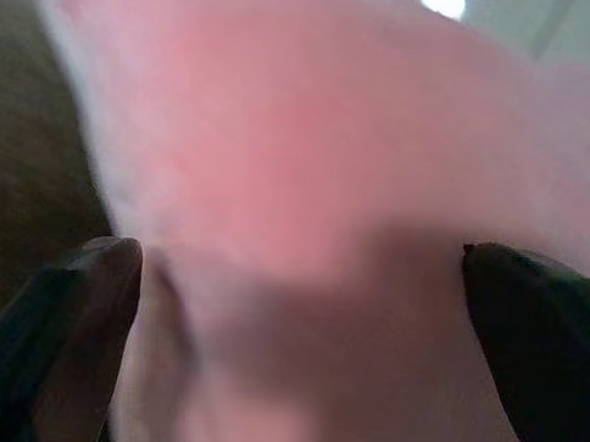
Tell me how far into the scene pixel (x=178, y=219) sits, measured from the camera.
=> 11.1 cm.
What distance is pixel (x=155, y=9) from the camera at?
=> 13.2 cm.
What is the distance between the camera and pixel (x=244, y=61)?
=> 11.7 cm.
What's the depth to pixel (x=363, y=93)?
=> 11.7 cm.
